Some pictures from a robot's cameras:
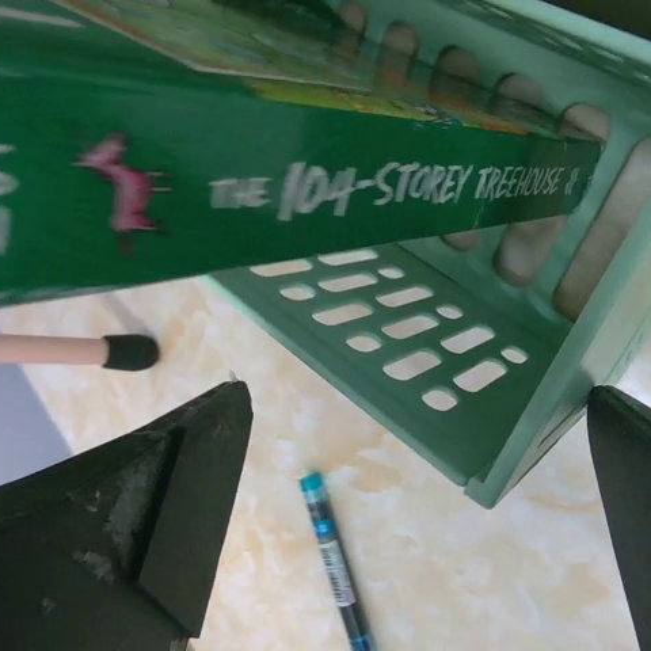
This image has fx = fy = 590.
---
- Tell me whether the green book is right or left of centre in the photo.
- left
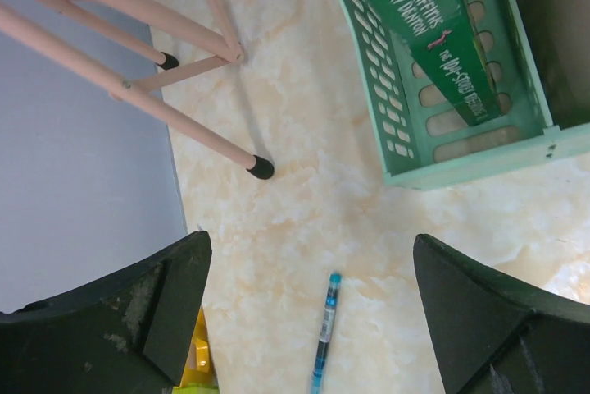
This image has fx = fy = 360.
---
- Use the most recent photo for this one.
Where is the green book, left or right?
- right
